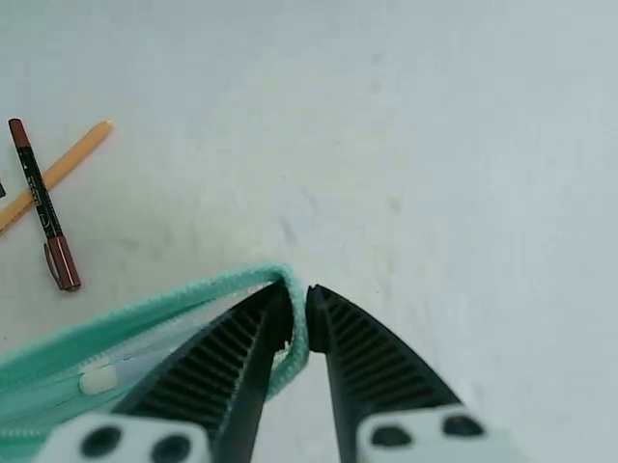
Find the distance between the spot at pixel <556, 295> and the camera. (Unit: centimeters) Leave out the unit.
31.0
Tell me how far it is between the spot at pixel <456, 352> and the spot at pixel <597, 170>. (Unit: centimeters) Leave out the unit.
17.2
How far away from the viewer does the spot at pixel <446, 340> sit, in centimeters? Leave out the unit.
30.6
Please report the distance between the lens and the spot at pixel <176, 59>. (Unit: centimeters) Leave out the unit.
34.1
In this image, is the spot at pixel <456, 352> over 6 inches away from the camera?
Yep
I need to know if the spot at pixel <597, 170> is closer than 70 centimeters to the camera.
Yep
